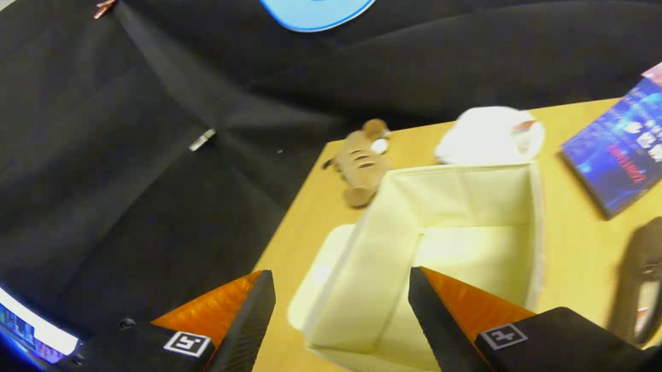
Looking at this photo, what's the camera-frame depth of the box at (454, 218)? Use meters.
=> Close to 0.396 m.
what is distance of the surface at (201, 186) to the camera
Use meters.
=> It's about 0.881 m away.
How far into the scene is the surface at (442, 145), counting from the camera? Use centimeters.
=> The camera is 47.0 cm from the surface at (442, 145).
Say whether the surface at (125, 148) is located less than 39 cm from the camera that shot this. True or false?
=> False
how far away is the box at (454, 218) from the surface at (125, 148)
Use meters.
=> ~0.907 m
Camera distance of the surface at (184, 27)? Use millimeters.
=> Roughly 649 mm from the viewpoint.
